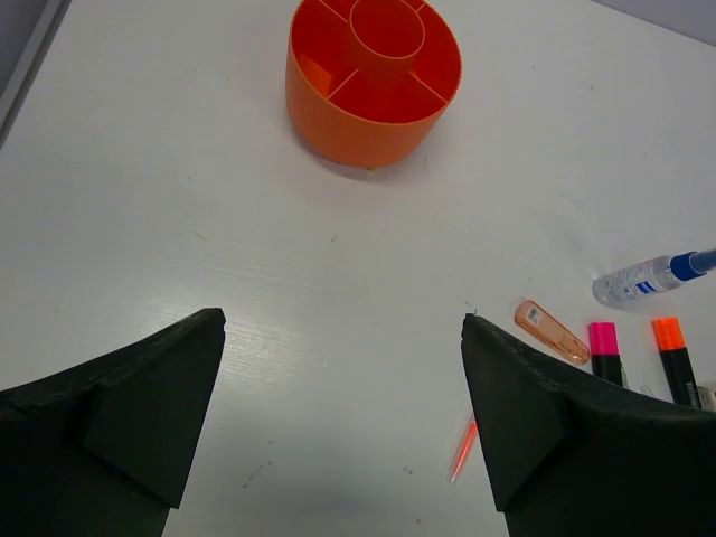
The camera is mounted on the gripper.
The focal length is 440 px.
(1) The surface at (308, 320) is how far from the surface at (672, 350)? Give it in cm. Tell me briefly.
Solution: 37.5 cm or so.
(2) What's the depth to the surface at (572, 314)? Give it in cm. Answer in a sentence.
Solution: The surface at (572, 314) sits about 44.6 cm away.
(3) How much extra distance from the camera does the surface at (672, 350) have compared with the surface at (411, 433)? Give it in cm. Tell me briefly.
Solution: 6.8 cm more distance.
(4) How far away from the viewer does the surface at (308, 320) sit? Give it in cm. Tell me briefly.
Solution: Roughly 38.4 cm.
(5) How far does the camera sit from the surface at (236, 331)? Give it in cm. Tell me briefly.
Solution: Roughly 36.8 cm.
